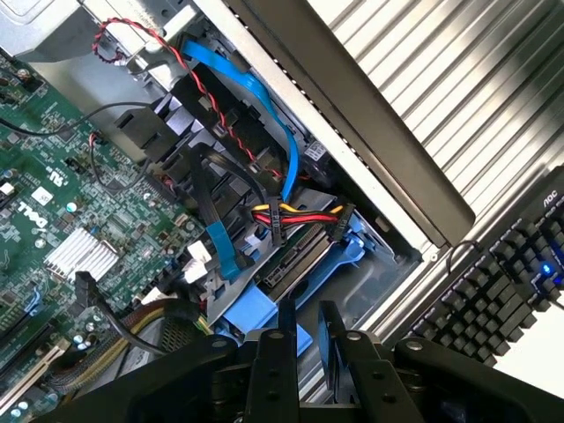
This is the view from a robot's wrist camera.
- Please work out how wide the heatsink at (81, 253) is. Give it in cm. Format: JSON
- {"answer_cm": 4.7}
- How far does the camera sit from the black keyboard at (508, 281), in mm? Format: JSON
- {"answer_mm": 405}
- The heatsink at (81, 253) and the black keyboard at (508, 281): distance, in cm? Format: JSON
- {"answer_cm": 45.8}
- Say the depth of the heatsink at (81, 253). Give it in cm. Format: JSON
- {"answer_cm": 30.6}
